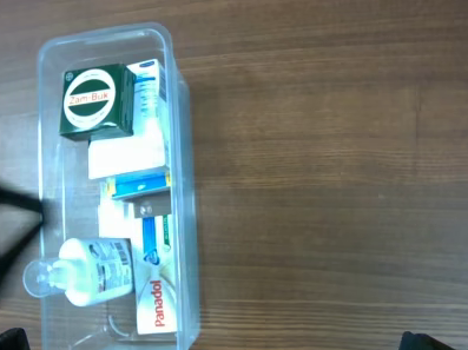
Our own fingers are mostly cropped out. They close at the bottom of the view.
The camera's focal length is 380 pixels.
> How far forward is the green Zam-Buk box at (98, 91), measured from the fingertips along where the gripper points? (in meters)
0.284
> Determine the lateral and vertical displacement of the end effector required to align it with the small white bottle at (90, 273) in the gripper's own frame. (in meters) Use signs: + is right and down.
-0.119, 0.120
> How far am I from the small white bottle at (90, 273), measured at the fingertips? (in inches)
10.6
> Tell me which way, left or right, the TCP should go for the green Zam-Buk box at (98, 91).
left
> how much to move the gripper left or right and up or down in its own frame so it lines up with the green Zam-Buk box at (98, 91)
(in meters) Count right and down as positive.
-0.115, -0.025
